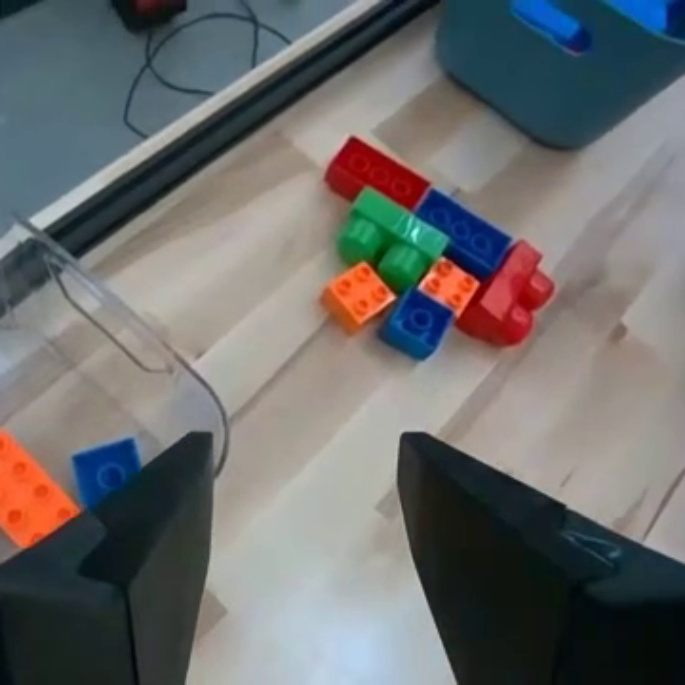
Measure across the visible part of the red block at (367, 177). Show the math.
Physical size ≈ 6.2 cm
Opposite edges: (335, 158), (415, 206)
Size in the image = √((415 − 335)² + (206 − 158)²) = 93 px
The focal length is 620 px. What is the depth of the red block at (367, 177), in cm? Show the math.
Distance from the camera = focal length × physical size / size in the image = 620 × 6.2 / 93 = 41.3 cm
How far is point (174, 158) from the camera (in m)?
0.396
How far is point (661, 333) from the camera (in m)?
0.422
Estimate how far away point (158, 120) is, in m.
1.471
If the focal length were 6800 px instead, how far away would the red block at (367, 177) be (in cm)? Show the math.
Distance from the camera = focal length × physical size / size in the image = 6800 × 6.2 / 93 = 453.3 cm
